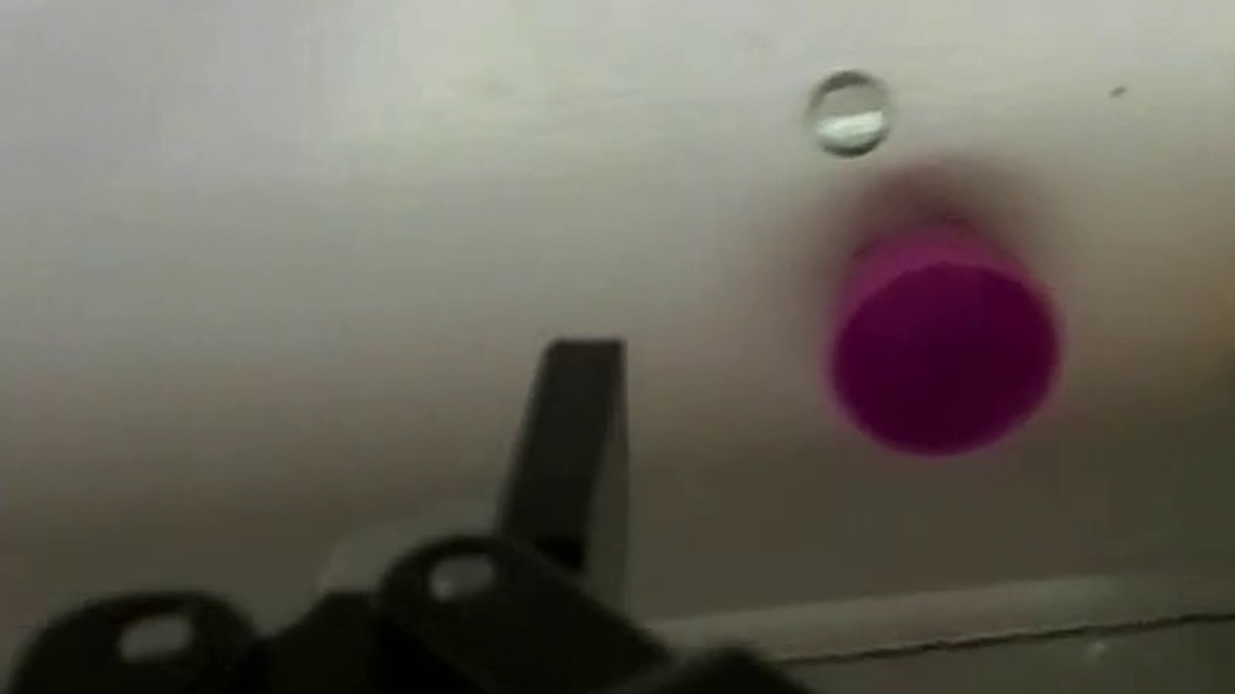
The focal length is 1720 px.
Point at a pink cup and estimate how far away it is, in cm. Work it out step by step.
Location: (940, 362)
Opposite edges: (836, 314), (1056, 373)
Apparent size = sqrt((1056 - 836)^2 + (373 - 314)^2) = 228 px
Actual size: about 5.9 cm
Depth = focal length * actual size / apparent size = 1720 * 5.9 / 228 = 44.5 cm
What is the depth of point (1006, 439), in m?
0.48
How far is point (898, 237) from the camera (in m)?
0.45
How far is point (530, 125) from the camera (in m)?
0.43
